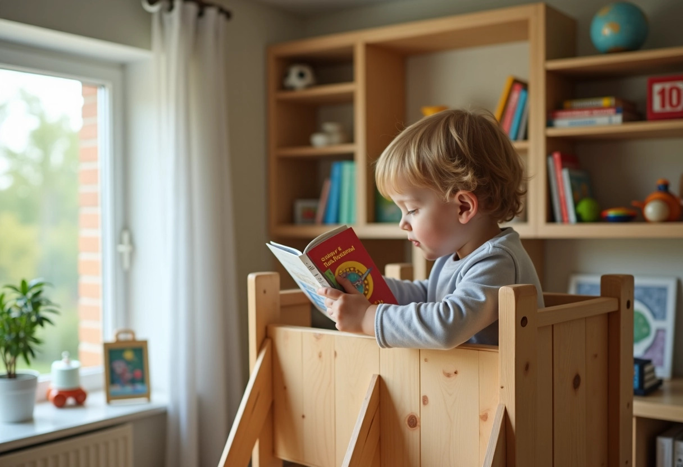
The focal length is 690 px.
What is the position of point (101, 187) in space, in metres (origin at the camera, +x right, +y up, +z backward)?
(-0.94, 0.18, -2.67)

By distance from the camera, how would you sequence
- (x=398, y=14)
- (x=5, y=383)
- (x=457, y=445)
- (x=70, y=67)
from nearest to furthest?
(x=457, y=445)
(x=5, y=383)
(x=70, y=67)
(x=398, y=14)

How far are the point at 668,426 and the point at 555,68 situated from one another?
4.28 feet

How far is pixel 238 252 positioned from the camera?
291cm

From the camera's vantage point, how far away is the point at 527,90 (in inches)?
99.9

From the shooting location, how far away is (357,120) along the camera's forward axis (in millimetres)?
2787

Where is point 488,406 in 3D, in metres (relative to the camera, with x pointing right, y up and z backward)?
(0.23, -0.27, -1.06)

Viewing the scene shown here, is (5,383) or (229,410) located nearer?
(5,383)

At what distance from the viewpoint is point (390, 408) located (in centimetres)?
118

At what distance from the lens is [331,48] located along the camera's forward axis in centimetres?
288

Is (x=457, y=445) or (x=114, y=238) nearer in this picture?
(x=457, y=445)

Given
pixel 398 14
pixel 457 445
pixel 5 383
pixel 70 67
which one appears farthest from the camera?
pixel 398 14

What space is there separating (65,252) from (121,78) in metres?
0.71

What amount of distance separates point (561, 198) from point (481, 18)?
719 mm

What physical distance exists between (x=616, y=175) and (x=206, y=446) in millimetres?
1836

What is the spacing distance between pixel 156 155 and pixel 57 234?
0.47m

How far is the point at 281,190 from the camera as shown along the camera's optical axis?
3.08 m

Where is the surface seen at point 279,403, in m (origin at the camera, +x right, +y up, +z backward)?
(-0.12, -0.34, -1.36)

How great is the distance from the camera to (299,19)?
3.30 m

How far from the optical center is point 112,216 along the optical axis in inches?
105

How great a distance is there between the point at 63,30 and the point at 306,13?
50.6 inches

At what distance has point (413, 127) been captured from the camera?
1285mm

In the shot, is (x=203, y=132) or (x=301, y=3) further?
(x=301, y=3)
